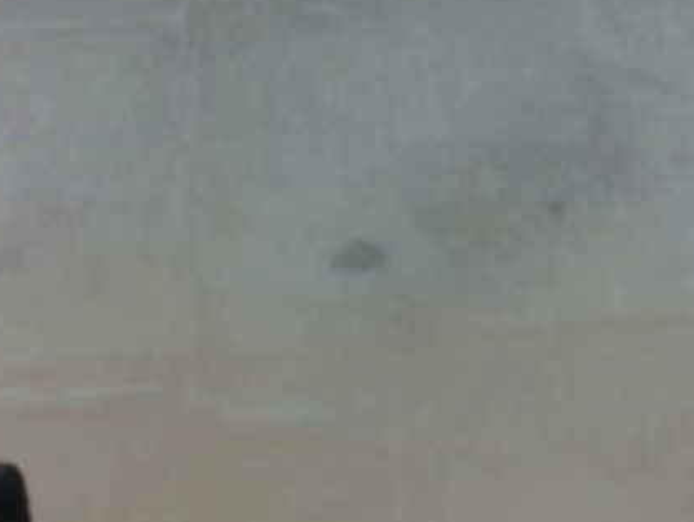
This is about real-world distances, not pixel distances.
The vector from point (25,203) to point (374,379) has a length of 215 millimetres.
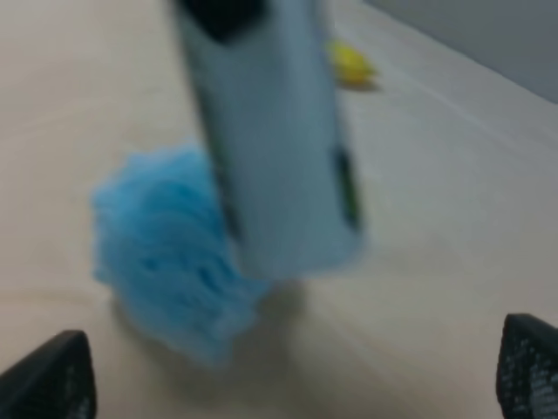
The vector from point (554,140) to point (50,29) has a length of 544 millimetres.
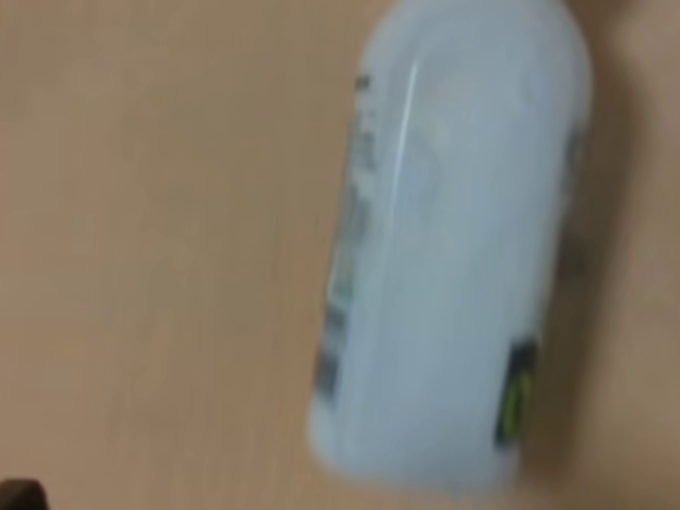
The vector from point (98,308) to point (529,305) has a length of 133 millimetres.
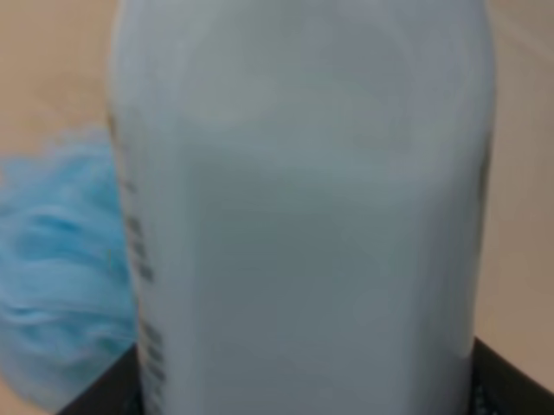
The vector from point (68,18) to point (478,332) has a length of 371 millimetres.
